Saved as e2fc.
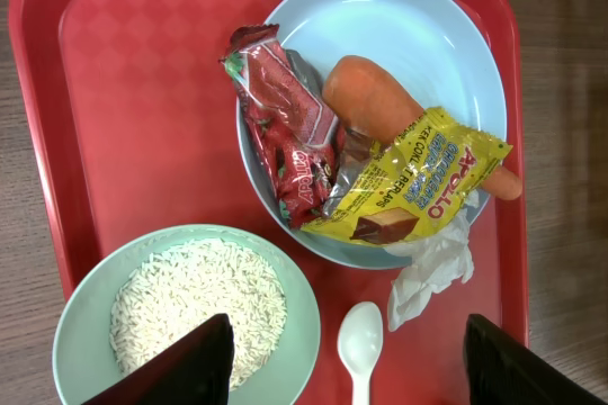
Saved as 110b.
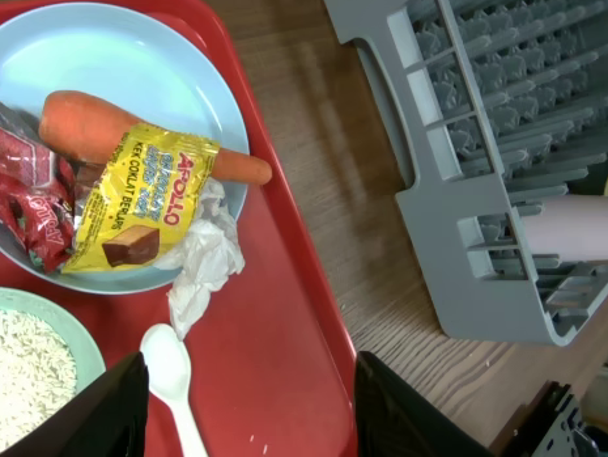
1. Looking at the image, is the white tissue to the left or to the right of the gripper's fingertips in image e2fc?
right
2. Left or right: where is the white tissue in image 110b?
left
